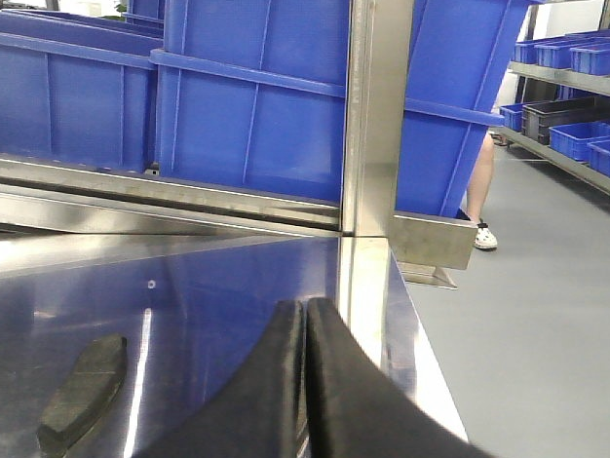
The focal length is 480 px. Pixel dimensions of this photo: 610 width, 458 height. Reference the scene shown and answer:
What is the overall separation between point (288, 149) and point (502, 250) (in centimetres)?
220.3

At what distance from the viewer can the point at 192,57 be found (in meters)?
0.61

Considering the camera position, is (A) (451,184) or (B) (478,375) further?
(B) (478,375)

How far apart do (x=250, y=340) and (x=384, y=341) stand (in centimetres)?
11.5

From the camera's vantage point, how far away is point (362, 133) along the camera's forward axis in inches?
22.96

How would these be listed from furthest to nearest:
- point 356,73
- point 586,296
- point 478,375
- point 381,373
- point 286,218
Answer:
point 586,296
point 478,375
point 286,218
point 356,73
point 381,373

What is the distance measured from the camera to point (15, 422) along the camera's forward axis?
0.32m

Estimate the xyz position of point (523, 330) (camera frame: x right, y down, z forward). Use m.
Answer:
(0.878, 0.408, 1.957)

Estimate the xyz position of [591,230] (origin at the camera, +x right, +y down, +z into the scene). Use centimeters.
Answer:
(169.1, 0.7, 285.9)

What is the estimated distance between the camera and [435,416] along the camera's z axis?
34.0 cm

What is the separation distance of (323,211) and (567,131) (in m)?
3.30

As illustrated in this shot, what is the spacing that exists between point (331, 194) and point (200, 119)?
216 mm

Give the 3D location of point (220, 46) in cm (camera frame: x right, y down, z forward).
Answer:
(-11.0, -24.0, 62.5)

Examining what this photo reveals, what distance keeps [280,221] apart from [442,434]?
60.7cm

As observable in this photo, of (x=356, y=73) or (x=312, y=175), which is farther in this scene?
(x=312, y=175)

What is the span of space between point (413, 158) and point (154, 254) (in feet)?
1.26

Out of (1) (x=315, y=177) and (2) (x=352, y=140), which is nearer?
(2) (x=352, y=140)

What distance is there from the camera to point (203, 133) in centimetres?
66.8

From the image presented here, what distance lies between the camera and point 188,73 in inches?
24.84

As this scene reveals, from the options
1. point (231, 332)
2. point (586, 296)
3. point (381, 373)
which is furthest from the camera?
point (586, 296)

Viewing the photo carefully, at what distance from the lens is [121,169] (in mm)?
723

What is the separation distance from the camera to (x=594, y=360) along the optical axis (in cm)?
181.0

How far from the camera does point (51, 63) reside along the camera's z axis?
651 mm
